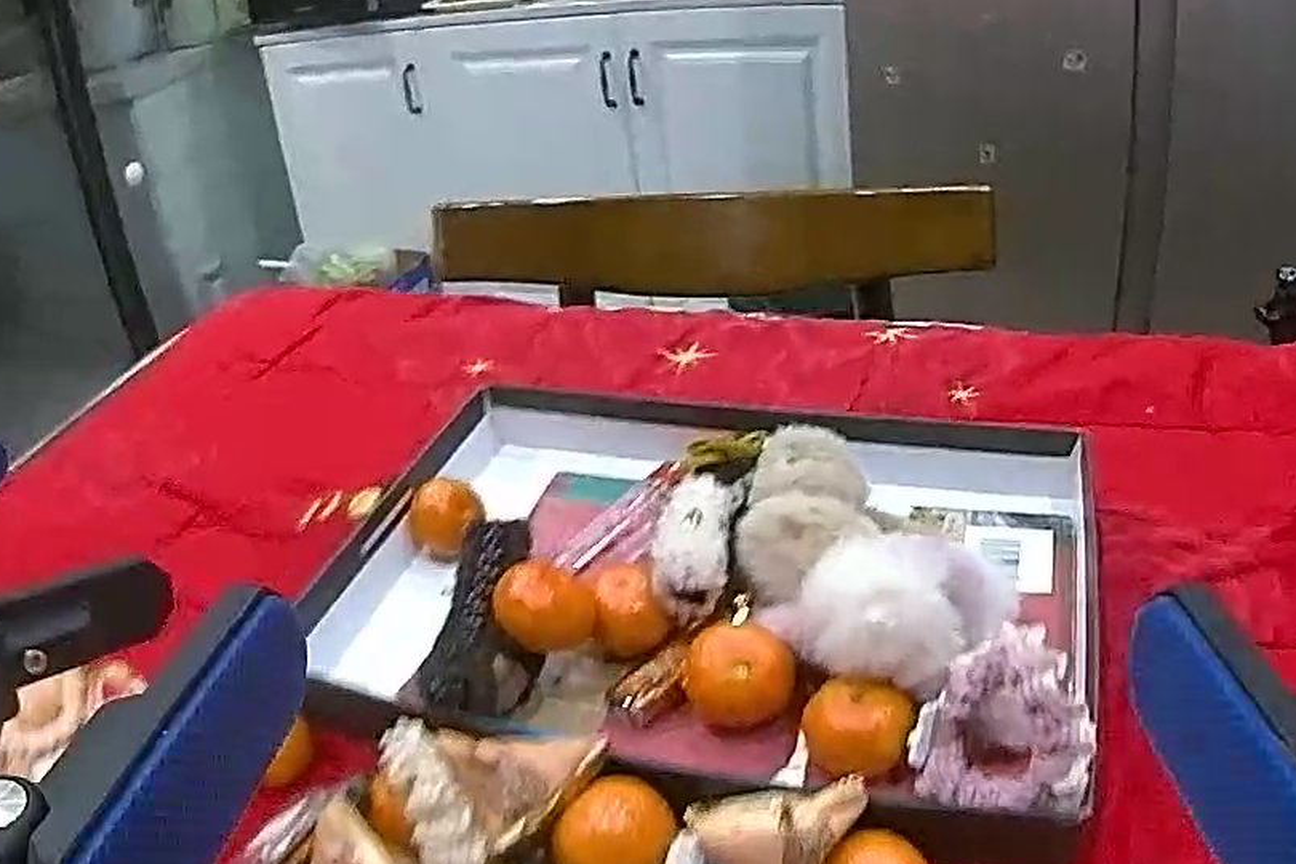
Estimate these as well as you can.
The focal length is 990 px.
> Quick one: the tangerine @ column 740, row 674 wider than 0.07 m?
No
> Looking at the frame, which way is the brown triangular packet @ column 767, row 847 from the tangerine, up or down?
Down
